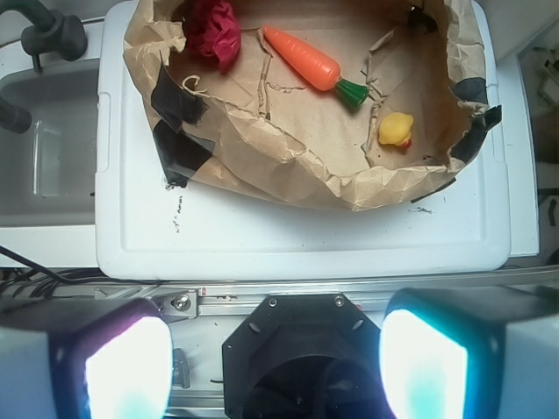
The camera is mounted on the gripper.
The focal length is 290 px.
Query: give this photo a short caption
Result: toy carrot and little duck on brown paper
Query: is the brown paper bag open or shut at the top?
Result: it's open, so you can see inside.
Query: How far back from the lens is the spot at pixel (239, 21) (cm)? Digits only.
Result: 29.0
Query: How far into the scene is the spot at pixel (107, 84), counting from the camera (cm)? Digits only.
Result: 30.0
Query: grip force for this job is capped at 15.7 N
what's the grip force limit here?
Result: 15.7 N
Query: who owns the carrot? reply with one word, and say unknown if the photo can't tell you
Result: unknown
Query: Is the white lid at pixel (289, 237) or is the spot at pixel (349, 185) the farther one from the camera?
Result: white lid at pixel (289, 237)
